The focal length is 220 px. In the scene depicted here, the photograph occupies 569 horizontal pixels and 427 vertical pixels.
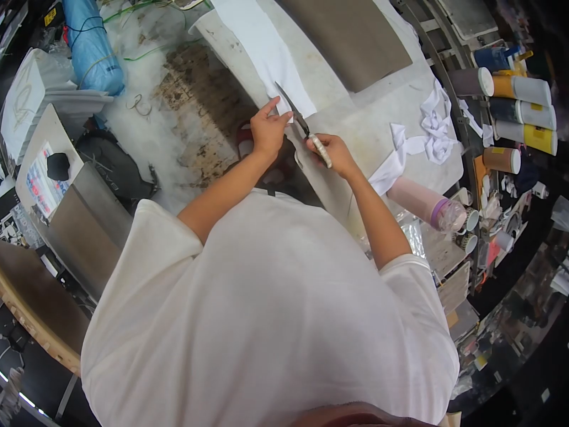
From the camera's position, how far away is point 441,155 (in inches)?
22.60

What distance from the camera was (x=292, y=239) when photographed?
0.335 meters

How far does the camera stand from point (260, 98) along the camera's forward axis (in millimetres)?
475

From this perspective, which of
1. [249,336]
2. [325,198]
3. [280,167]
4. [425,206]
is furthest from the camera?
[280,167]

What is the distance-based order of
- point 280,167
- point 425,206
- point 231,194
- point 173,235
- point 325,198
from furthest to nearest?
point 280,167, point 325,198, point 425,206, point 231,194, point 173,235

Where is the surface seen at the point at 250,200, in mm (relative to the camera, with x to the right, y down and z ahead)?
(-65, -25, 413)

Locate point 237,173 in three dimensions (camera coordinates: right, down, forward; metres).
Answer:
(-0.085, -0.073, 0.389)

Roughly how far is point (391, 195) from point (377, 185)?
57 millimetres

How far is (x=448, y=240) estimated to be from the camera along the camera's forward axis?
0.736 meters

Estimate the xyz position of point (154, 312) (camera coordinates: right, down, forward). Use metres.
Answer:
(-0.117, 0.093, 0.161)

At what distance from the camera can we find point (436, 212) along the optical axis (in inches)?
15.81

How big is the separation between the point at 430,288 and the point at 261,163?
39.9cm

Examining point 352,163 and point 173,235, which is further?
point 352,163

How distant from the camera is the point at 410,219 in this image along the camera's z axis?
663 millimetres

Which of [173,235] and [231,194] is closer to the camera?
[173,235]

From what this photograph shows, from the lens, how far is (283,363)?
0.153 meters

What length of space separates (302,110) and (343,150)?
0.131 metres

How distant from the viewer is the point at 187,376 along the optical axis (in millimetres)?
123

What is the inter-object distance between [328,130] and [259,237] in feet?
1.175

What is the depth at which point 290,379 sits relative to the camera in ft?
0.464

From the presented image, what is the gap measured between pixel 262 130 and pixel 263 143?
0.092 ft

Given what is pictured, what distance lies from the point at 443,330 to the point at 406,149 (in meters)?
0.512

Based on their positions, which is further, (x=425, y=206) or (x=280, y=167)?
(x=280, y=167)
